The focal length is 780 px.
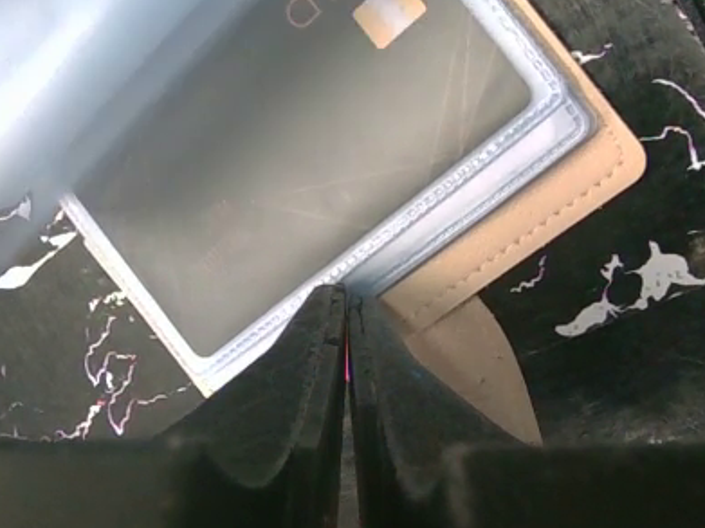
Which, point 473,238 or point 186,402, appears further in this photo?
point 186,402

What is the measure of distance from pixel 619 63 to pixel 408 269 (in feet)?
0.169

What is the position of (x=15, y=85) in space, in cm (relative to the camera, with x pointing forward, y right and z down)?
(14.0, -6.1, -3.3)

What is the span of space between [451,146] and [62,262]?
0.099 metres

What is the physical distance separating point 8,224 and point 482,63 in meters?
0.120

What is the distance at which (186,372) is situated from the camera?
16.2cm

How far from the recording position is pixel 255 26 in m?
0.138

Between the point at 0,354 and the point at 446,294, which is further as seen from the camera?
the point at 0,354

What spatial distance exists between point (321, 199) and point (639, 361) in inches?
2.58

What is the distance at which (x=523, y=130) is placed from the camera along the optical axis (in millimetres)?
128

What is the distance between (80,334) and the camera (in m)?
0.185

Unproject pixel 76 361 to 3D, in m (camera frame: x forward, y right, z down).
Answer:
(0.187, -0.066, 0.023)

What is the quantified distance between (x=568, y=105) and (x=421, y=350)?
0.052m

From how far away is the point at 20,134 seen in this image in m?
0.144

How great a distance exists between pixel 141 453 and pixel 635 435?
0.131 m

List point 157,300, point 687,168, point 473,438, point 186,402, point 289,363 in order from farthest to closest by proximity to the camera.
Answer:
point 186,402 → point 157,300 → point 687,168 → point 289,363 → point 473,438

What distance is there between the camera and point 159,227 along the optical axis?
6.07 inches

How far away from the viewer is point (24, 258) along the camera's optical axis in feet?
0.604

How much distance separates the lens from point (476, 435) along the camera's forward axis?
0.081 metres

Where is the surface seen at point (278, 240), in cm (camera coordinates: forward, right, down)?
(14.7, -1.4, -0.5)

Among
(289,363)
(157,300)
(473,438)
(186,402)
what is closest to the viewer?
(473,438)

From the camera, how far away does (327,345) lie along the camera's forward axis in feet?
0.373

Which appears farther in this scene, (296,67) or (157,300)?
(157,300)
